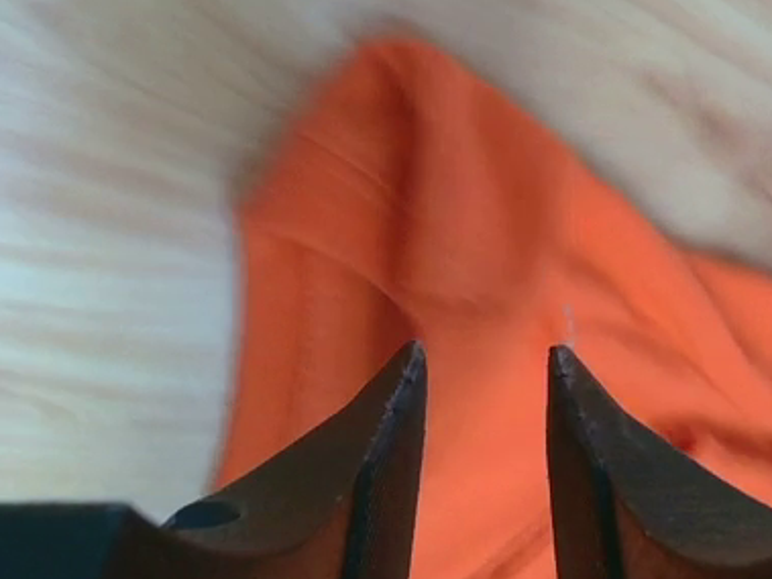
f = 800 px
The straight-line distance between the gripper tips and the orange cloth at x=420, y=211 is 0.062 m.
